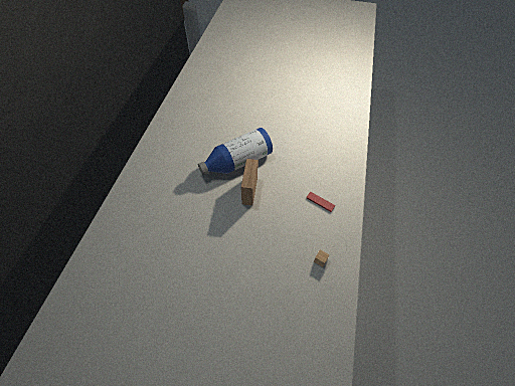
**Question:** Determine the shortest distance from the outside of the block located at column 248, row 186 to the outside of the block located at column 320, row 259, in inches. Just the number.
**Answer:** 7.1

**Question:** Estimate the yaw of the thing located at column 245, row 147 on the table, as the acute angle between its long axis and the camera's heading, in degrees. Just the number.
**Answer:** 57

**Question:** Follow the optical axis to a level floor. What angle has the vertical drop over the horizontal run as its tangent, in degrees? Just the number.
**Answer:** 56

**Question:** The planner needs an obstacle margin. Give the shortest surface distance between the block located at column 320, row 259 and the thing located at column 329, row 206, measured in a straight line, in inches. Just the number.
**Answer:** 4.3

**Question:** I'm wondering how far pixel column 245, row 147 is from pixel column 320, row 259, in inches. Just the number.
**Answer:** 12.0

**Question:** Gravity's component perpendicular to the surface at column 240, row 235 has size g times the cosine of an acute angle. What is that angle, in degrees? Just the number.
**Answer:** 0

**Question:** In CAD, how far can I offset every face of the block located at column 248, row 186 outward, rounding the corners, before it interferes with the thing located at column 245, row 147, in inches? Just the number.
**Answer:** 0.7

